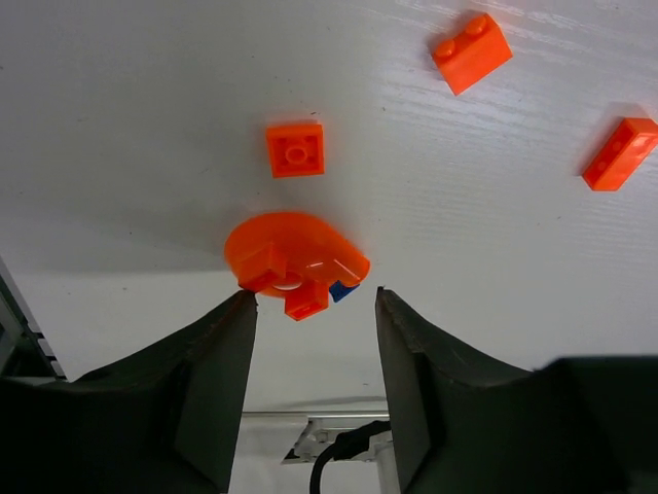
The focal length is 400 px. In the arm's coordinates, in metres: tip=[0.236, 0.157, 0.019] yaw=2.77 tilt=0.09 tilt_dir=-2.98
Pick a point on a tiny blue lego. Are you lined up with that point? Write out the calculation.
Tiny blue lego: pixel (339, 290)
Where the gripper would land: (314, 297)
Error right in the image ~ 0.010 m
Error up in the image ~ -0.004 m
Image right, in the arm's axes = (cos(yaw), sin(yaw)) = (cos(2.77), sin(2.77)) = (-0.932, 0.363)
Image up, in the arm's axes = (-sin(yaw), cos(yaw)) = (-0.363, -0.932)
Move = error right * image right + error up * image up = 0.010 * (-0.932, 0.363) + (-0.004) * (-0.363, -0.932) = (-0.008, 0.007) m
Goal = tip + move = (0.236, 0.157) + (-0.008, 0.007) = (0.228, 0.164) m
Distance to move = sqrt((-0.008)**2 + 0.007**2) = 0.011 m
Lined up (within 0.02 m)? 0.011 < 0.02, so yes
